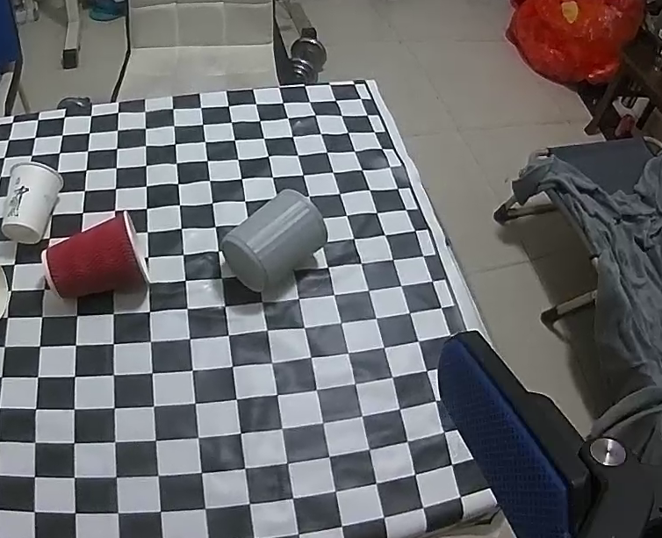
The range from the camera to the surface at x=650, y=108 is 214 cm.
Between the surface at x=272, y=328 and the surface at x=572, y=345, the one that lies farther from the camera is the surface at x=572, y=345.
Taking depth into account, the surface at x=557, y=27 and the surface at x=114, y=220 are 225 cm apart.
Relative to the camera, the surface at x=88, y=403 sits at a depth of 54 cm.
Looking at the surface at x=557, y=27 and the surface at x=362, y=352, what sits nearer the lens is the surface at x=362, y=352.
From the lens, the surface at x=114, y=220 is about 57 cm away.
